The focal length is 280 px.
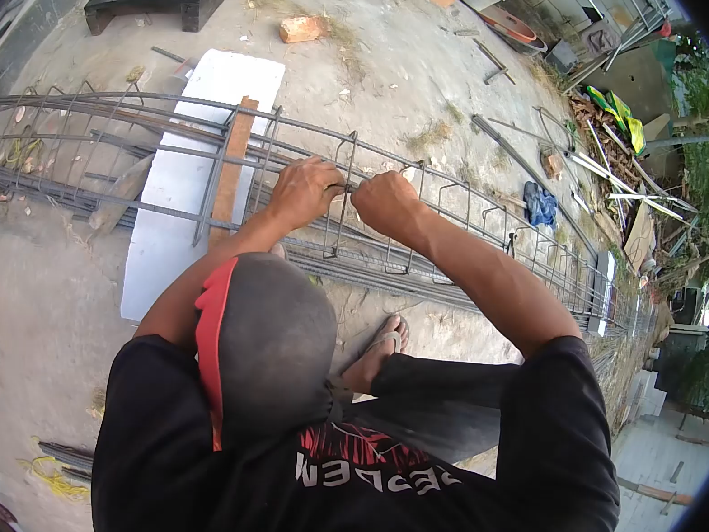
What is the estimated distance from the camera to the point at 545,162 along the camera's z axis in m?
1.071

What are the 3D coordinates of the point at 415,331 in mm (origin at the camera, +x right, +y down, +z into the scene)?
(182, 194, 795)

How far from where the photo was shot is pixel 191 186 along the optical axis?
1.354ft

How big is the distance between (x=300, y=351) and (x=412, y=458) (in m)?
0.183

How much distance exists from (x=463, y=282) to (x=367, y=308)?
44.3 cm

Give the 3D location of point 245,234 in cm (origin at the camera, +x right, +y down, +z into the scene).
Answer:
(-14.4, -4.1, 34.7)

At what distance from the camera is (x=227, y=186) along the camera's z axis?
1.273ft

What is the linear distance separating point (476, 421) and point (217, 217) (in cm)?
53.4

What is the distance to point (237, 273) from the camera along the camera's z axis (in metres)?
0.184

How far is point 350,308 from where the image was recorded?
2.346 feet

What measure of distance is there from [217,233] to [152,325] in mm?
192

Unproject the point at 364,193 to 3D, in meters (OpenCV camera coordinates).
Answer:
(0.014, -0.103, 0.387)

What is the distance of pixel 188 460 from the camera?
0.452ft

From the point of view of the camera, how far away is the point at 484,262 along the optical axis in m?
0.290

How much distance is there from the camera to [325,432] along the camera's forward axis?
28.0 centimetres

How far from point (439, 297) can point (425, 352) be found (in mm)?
173

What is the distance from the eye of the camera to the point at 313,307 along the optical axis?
191 millimetres
